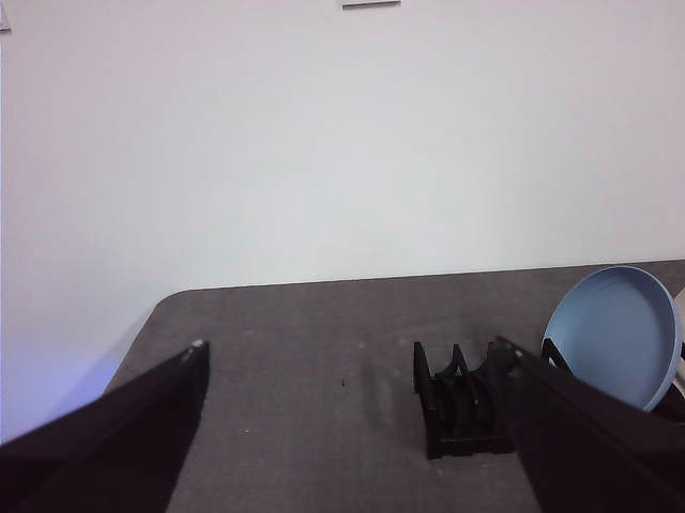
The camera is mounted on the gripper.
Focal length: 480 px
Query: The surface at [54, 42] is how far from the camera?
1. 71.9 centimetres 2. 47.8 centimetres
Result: 1
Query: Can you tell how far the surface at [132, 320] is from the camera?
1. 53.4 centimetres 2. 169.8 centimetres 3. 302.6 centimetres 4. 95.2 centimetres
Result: 4
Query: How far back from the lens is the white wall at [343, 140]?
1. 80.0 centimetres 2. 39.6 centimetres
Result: 1
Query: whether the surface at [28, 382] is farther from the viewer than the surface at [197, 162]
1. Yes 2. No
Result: 1
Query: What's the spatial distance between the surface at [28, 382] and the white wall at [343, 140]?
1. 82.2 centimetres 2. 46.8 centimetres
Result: 1
